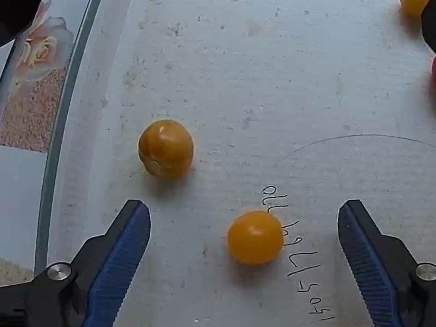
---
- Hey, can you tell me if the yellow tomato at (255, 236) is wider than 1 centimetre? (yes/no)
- yes
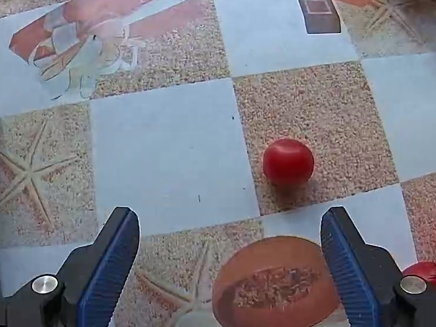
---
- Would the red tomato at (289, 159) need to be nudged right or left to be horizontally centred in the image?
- left
